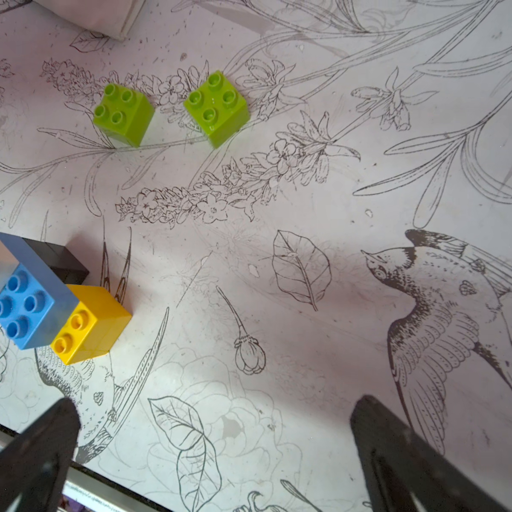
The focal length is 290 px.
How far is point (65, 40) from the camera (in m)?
0.26
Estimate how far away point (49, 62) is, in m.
0.26
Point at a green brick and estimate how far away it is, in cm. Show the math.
Position in the image: (214, 103)
Opposite edges: (198, 123), (237, 91)
Size in pixels = sqrt((237 - 198)^2 + (123 - 91)^2) = 50 px
True size ≈ 3.1 cm
Distance from the camera = focal length * true size / size in pixels = 290 * 3.1 / 50 = 18.0 cm
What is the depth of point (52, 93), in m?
0.25
